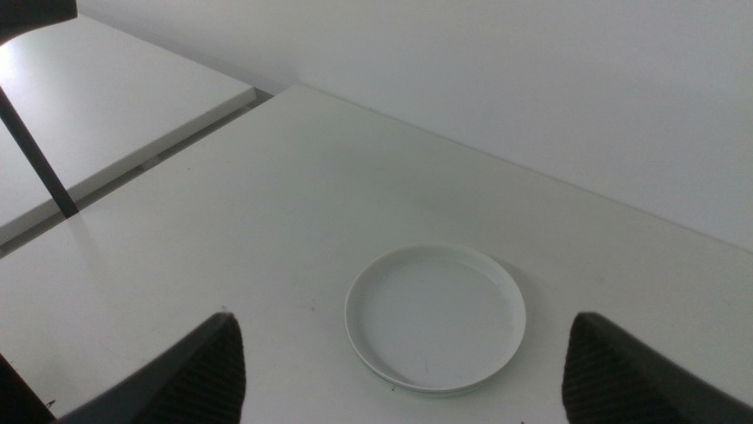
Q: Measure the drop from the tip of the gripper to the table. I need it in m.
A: 0.360 meters.
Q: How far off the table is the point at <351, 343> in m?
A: 0.017 meters.
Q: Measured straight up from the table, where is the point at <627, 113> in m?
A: 0.125 meters.
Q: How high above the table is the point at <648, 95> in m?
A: 0.152 meters.
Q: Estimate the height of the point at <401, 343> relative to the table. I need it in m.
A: 0.000 meters.
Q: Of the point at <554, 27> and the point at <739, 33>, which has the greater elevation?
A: The point at <739, 33>.
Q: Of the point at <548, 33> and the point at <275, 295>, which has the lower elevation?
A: The point at <275, 295>.
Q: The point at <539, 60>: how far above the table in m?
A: 0.159 meters.
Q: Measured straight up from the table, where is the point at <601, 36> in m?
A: 0.203 meters.
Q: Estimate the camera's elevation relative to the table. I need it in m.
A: 0.464 meters.
